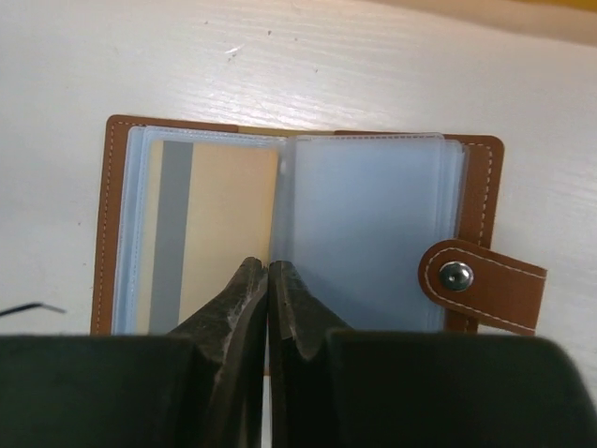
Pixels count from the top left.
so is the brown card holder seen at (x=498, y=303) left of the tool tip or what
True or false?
false
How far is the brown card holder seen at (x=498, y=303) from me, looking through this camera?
approximately 14.4cm
